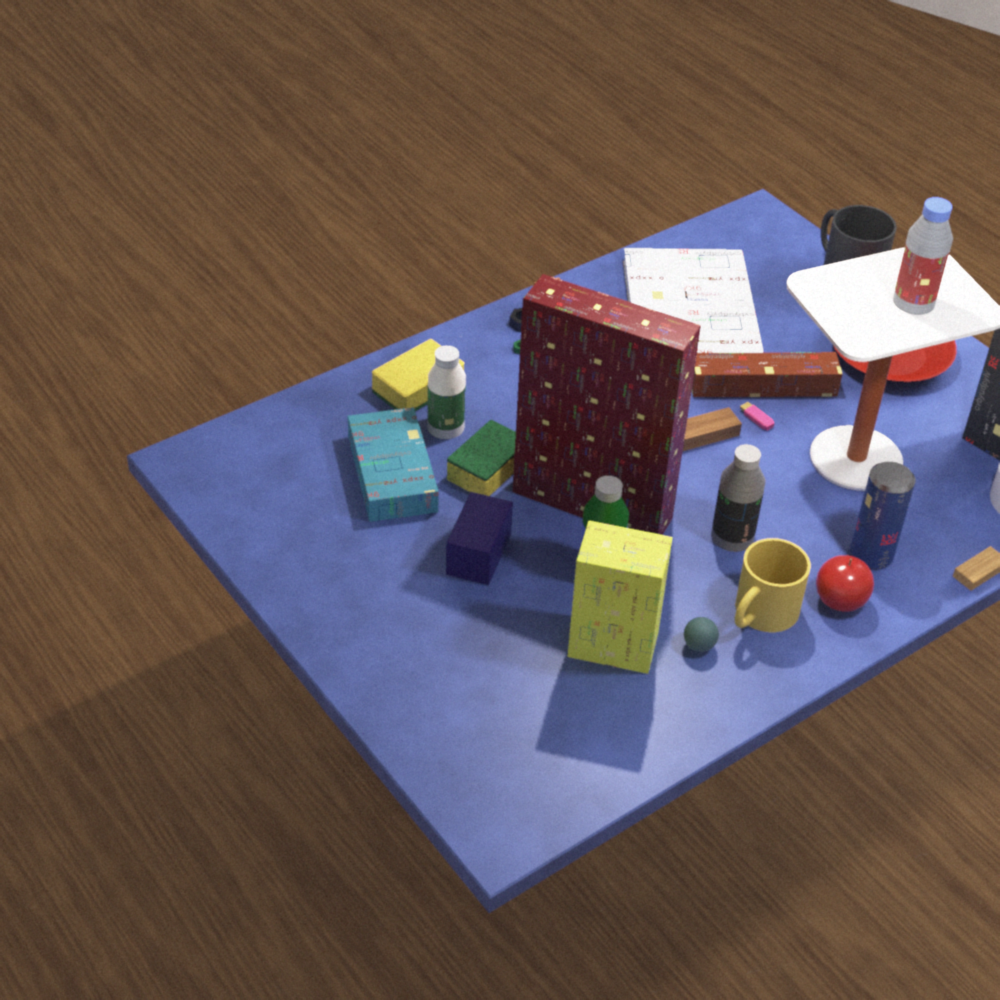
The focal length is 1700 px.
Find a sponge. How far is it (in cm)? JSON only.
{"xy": [483, 459], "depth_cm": 209.6}
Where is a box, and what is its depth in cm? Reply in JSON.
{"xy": [601, 401], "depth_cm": 194.3}
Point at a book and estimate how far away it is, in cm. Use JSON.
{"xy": [697, 293], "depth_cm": 237.5}
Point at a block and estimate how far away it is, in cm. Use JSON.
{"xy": [711, 428], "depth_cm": 217.7}
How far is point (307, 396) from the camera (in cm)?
222.7
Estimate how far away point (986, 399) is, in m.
2.148
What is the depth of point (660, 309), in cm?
234.6
